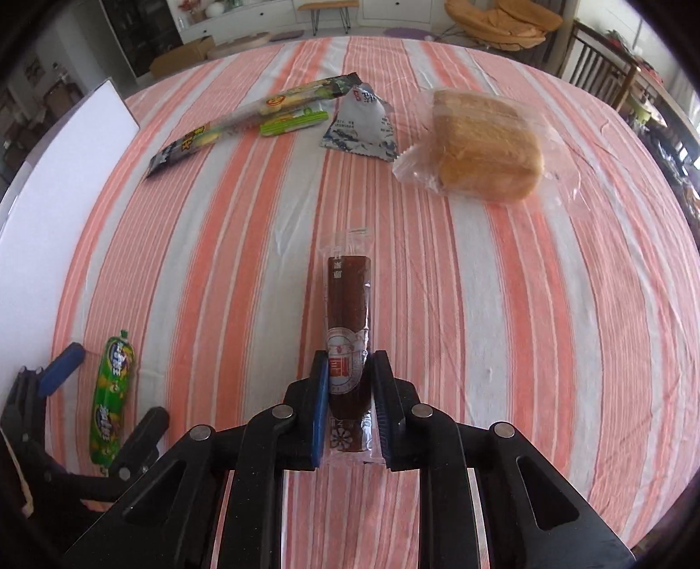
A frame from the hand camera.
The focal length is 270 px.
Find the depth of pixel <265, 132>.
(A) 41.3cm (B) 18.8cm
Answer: (B) 18.8cm
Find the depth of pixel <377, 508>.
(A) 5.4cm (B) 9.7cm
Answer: (B) 9.7cm
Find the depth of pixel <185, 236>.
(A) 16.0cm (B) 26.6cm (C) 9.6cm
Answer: (A) 16.0cm
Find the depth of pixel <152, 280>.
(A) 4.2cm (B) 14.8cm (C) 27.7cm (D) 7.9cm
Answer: (B) 14.8cm
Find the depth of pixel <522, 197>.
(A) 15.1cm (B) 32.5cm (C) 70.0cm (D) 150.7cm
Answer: (A) 15.1cm
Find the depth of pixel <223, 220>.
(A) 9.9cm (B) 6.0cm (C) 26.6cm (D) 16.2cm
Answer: (D) 16.2cm
